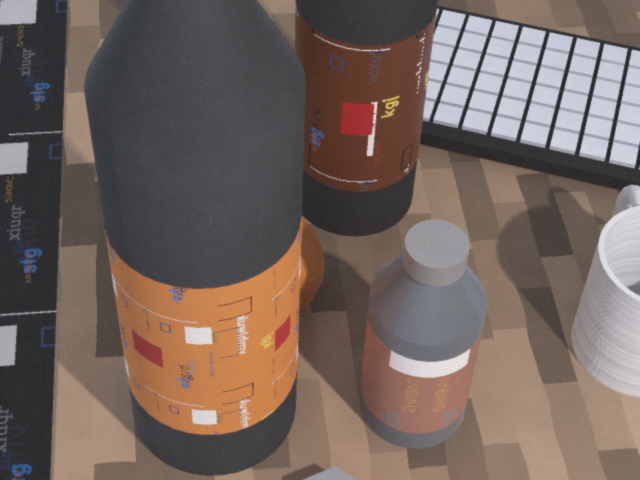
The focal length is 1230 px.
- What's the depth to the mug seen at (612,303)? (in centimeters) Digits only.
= 64.1
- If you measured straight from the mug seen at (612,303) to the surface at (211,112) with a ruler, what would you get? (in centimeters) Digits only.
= 27.7
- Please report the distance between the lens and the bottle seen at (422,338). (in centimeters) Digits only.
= 58.2
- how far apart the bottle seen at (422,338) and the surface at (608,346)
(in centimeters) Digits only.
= 13.3
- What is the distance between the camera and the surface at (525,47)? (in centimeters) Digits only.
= 84.4
